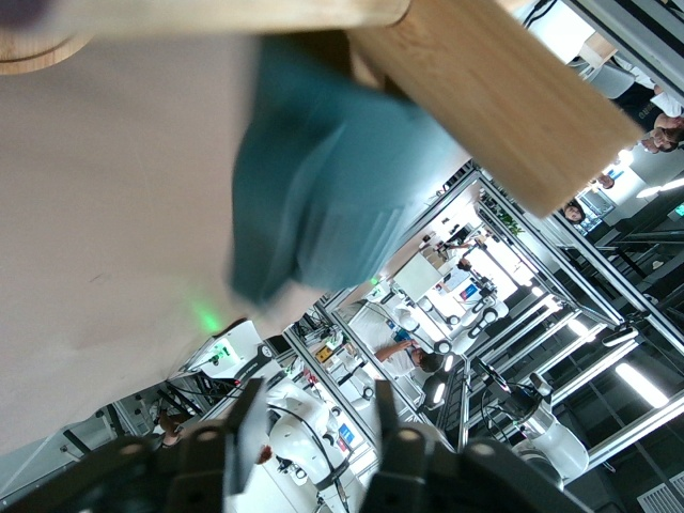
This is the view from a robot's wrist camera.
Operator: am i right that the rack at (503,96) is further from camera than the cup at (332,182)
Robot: No.
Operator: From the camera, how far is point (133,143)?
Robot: 393 millimeters.
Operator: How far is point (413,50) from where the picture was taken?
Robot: 82 millimeters.
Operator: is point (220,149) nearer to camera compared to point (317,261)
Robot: No.
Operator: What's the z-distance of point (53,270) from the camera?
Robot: 460 millimeters.
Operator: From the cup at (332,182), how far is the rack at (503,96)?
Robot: 52 millimeters.
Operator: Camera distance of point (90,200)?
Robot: 414 millimeters.
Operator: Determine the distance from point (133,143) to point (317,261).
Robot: 337 millimeters.
